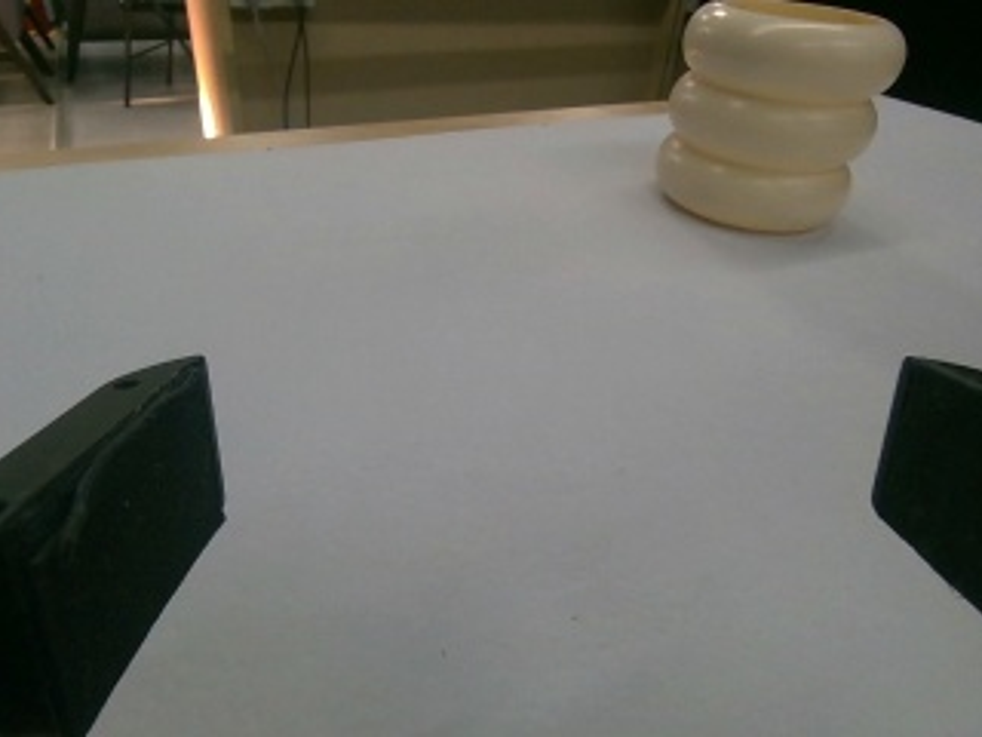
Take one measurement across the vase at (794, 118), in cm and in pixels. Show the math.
True size ~ 9.9 cm
Opposite edges: (674, 94), (872, 134)
Size in the image = sqrt((872 - 674)**2 + (134 - 94)**2) = 202 px
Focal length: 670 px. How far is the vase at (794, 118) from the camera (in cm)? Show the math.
Depth = focal length * true size / size in the image = 670 * 9.9 / 202 = 32.8 cm
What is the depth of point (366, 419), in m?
0.212
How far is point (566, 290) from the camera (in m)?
0.289
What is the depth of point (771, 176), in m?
0.330
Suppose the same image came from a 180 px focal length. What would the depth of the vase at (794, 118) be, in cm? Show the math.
Depth = focal length * true size / size in the image = 180 * 9.9 / 202 = 8.8 cm
